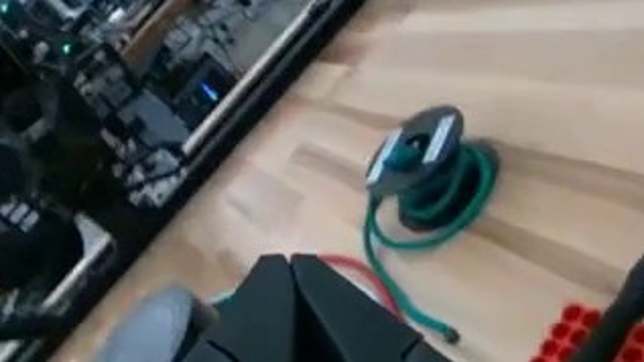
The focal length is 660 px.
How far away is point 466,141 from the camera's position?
41.6 centimetres

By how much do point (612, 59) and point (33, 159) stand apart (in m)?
0.418

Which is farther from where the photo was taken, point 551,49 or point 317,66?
point 317,66

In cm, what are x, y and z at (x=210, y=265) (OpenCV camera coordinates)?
(-9.7, 7.2, 55.7)

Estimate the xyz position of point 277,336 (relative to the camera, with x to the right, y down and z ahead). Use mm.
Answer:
(-5, 17, 73)

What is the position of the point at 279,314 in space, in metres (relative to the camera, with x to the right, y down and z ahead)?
(-0.005, 0.016, 0.078)

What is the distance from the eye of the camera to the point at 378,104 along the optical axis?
0.539 m

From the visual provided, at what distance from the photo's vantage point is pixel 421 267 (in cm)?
36.5

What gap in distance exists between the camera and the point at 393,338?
74mm

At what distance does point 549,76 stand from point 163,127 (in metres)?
1.993

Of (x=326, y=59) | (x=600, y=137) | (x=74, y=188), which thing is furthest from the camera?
(x=326, y=59)

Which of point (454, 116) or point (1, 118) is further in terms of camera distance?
point (1, 118)

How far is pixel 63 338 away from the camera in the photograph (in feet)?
2.259

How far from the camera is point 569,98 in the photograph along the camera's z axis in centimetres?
37.6

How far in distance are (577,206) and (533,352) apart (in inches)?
2.98

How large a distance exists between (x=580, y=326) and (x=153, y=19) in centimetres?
202.4

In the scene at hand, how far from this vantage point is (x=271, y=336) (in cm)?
7.3

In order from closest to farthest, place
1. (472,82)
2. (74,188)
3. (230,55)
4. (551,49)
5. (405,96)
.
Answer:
1. (551,49)
2. (472,82)
3. (405,96)
4. (74,188)
5. (230,55)

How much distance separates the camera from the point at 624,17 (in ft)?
1.284

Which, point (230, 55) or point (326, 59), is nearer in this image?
point (326, 59)

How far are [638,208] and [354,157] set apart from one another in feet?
0.790

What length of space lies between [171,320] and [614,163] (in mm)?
235

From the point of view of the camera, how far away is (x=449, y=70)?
496 mm
